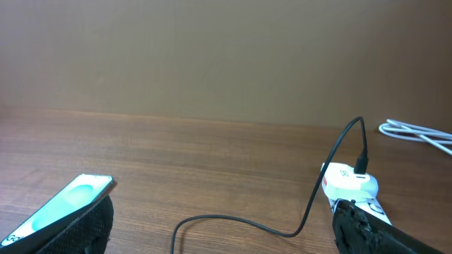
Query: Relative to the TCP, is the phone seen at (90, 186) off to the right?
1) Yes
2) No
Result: 2) No
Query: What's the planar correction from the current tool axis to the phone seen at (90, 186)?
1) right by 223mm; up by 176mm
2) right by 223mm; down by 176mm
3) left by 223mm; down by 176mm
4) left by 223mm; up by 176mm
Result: 3) left by 223mm; down by 176mm
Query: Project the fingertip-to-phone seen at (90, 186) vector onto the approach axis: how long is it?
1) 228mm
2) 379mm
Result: 1) 228mm
